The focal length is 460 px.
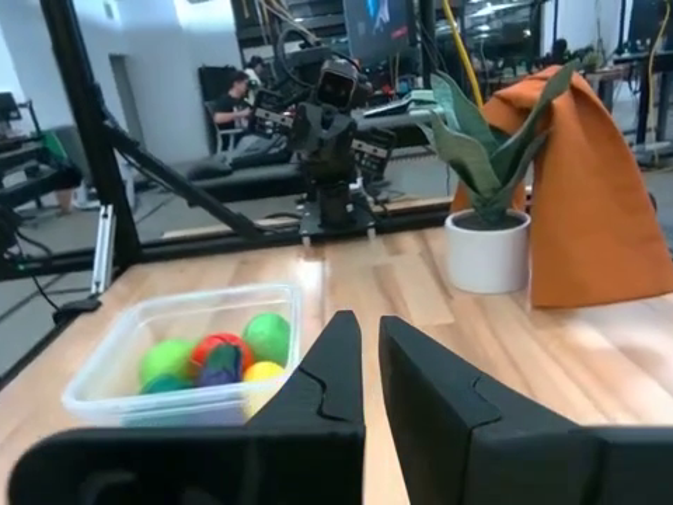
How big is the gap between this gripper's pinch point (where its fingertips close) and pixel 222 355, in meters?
0.27

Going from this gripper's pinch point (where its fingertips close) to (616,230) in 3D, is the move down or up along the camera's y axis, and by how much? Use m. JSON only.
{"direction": "up", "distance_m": 0.040}

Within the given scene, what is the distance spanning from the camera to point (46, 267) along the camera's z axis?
0.77m

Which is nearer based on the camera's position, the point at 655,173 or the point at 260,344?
the point at 260,344

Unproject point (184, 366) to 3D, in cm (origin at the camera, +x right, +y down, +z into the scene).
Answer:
(-13.1, 9.8, 38.6)

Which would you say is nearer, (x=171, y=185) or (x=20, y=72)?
(x=171, y=185)

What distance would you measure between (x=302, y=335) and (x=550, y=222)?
0.27m

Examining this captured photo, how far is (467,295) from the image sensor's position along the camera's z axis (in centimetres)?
52.8

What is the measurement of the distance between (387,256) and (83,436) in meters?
0.64

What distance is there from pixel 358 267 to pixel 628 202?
0.33m

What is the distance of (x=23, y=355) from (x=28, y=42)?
4293 millimetres

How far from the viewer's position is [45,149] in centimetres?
91.0

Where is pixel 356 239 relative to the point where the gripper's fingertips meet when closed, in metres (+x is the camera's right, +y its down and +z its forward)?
(0.027, -0.041, 0.652)

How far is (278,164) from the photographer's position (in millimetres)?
1128

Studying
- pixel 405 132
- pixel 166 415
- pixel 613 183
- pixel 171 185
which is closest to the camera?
pixel 166 415

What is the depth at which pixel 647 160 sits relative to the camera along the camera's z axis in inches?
146.55

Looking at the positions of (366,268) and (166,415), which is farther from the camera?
(366,268)

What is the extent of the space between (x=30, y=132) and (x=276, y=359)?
4.42 metres

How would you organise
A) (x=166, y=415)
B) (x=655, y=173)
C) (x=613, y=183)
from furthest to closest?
(x=655, y=173)
(x=613, y=183)
(x=166, y=415)

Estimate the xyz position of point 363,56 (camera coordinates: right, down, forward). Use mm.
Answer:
(72, -519, 1220)

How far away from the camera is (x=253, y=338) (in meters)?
0.40

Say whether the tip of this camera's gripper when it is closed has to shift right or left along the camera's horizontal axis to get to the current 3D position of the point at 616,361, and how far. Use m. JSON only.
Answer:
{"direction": "right", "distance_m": 0.228}

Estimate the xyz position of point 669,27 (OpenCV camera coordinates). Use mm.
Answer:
(2534, -1714, 3575)

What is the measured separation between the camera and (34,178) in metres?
0.85

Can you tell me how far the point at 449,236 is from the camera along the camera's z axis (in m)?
0.55

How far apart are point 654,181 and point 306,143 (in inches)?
143.72

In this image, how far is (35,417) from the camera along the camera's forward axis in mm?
401
